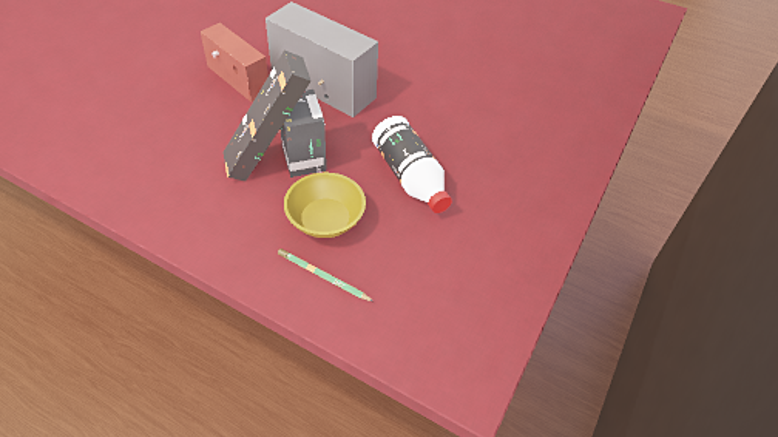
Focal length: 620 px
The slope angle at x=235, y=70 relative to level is 89 deg.
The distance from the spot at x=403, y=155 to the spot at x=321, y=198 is 5.2 in.
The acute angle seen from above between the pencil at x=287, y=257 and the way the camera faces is 63 deg.
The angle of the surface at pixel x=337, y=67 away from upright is 0 deg.
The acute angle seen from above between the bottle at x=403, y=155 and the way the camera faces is 29 deg.
